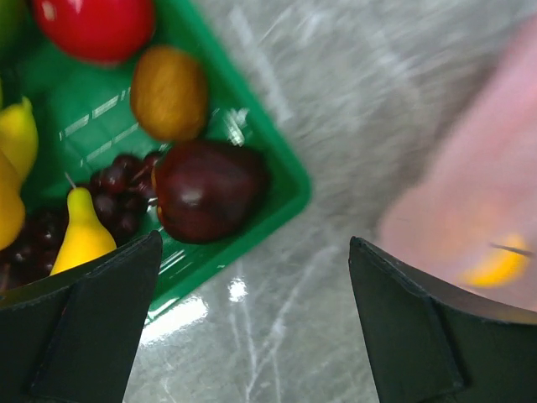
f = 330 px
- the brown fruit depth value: 22.6 centimetres.
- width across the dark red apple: 8.1 centimetres.
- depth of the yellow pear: 19.7 centimetres.
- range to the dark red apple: 21.6 centimetres.
